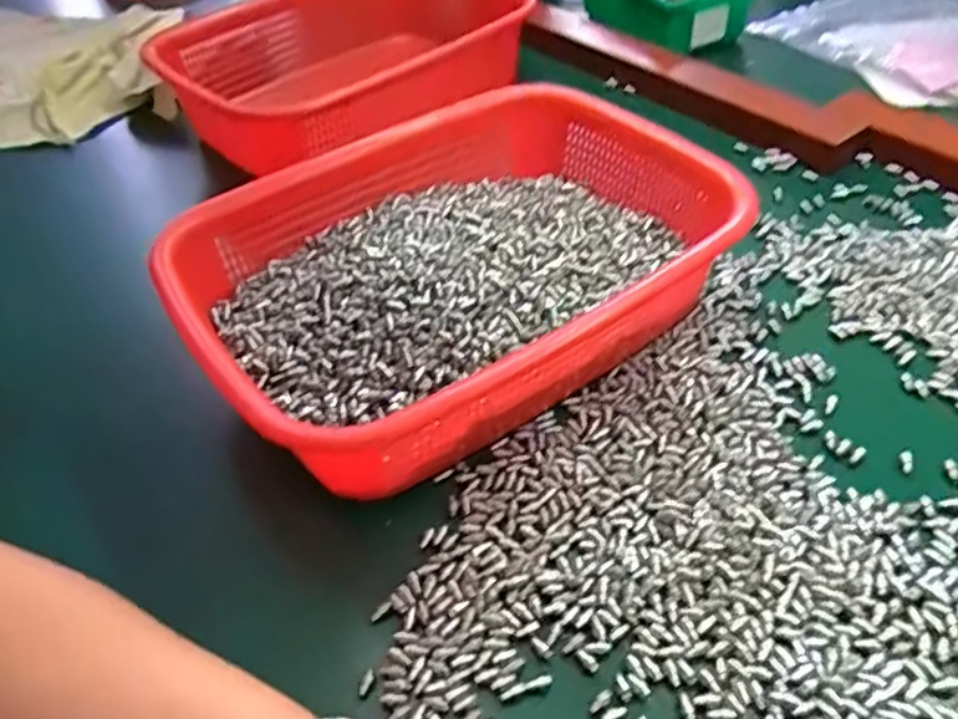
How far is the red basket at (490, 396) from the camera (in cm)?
40.6
